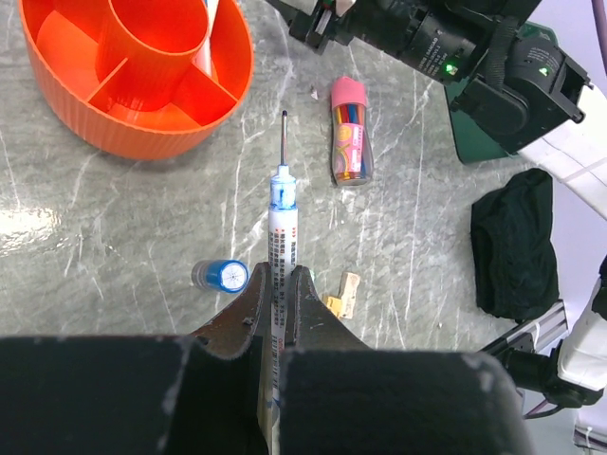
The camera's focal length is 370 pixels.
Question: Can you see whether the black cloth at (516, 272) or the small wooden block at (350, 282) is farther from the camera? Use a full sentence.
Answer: In this photo, of the black cloth at (516, 272) and the small wooden block at (350, 282), the more distant one is the black cloth.

